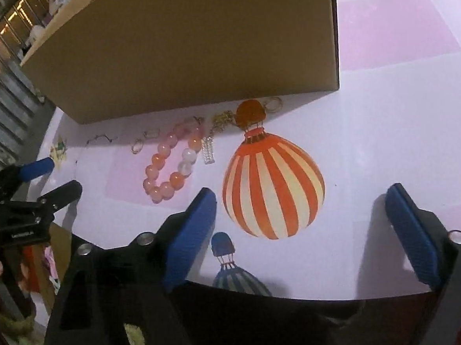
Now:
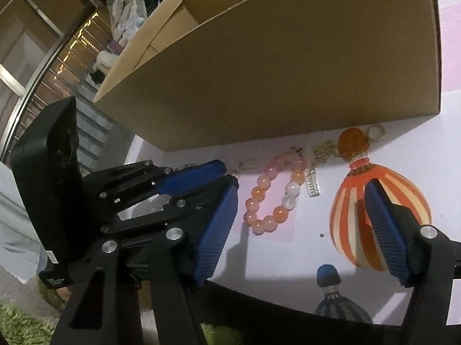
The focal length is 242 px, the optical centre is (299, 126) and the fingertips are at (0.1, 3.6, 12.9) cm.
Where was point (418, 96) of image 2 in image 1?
[315, 69]
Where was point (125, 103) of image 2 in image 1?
[48, 68]
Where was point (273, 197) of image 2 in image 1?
[171, 164]
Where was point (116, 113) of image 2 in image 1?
[39, 82]
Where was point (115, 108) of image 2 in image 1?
[39, 76]
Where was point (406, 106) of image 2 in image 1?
[306, 80]
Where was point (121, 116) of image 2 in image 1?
[43, 83]
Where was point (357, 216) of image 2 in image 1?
[249, 183]
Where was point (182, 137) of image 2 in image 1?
[97, 108]
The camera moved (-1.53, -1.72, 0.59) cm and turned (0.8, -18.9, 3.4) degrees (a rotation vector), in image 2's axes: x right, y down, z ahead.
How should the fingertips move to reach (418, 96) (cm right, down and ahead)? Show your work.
Match in image 1: (315, 69)
Lens distortion: large, but it mostly cancels out here
Corrected for the turn = (315, 69) rotated by (-0.8, 18.9, -3.4) degrees = (396, 65)
Parallax in y = 65 − 96 = -31 px
Pixels from centre = 65 − 126 = -61 px
Depth = (focal length × move down − pixels from centre × move ahead) ÷ parallax = (242 × (-1.72) − (-61) × 0.59) ÷ (-31) = (-416.24 − (-35.99)) ÷ (-31) = -380.25 ÷ (-31) = 12.3 cm
Right of the camera ≈ 6.7 cm
Down from the camera ≈ -1.7 cm
Offset = (right, down, depth) − fingertips = (6.7, -1.7, 12.3) − (0.1, 3.6, 12.9) = (6.6, -5.3, -0.6) cm
If I closed now, would that point be between the fingertips? no
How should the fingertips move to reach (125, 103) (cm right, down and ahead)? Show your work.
Match in image 1: (48, 68)
Lens distortion: too large to triangulate
Depth by eye ≈ 16.6 cm
Right of the camera ≈ -14.8 cm
Down from the camera ≈ -2.0 cm
Offset = (right, down, depth) − fingertips = (-14.8, -2.0, 16.6) − (0.1, 3.6, 12.9) = (-14.9, -5.6, 3.7) cm
If I closed now, would that point be between the fingertips? no
